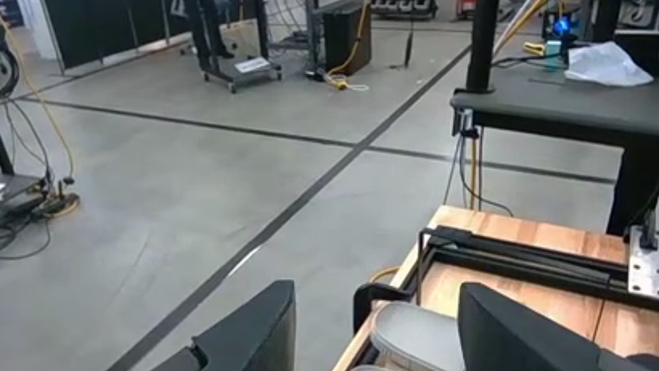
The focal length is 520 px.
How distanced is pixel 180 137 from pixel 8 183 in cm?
120.0

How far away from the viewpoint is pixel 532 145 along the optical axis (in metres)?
3.288

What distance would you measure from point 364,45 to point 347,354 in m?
4.524

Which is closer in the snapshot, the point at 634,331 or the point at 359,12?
the point at 634,331

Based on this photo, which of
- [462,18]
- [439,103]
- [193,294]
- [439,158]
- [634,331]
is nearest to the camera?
[634,331]

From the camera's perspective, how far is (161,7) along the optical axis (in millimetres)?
6089

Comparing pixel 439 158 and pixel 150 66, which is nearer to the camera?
pixel 439 158

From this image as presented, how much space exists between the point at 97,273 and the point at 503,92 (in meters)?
2.051

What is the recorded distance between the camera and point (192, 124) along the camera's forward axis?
159.52 inches

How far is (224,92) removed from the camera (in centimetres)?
473.3

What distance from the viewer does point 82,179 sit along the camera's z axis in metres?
3.339

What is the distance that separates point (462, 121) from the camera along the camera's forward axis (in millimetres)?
1146

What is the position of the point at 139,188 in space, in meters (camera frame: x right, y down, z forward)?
(-1.160, 0.022, 3.168)

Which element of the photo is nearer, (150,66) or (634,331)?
(634,331)

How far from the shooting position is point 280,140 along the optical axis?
3.655 meters

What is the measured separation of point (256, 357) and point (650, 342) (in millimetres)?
752

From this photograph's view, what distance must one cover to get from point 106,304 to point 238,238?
678 mm

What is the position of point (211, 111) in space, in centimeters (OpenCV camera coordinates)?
(-96.4, -59.8, 427.7)

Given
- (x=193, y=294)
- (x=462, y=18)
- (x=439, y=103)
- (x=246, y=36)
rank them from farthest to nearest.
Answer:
(x=462, y=18) → (x=246, y=36) → (x=439, y=103) → (x=193, y=294)

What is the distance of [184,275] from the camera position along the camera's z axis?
2367mm

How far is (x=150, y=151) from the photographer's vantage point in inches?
144.09

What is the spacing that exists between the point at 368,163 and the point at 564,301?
251.1 cm

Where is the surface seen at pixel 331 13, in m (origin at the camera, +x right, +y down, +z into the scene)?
(0.019, -1.495, 4.615)
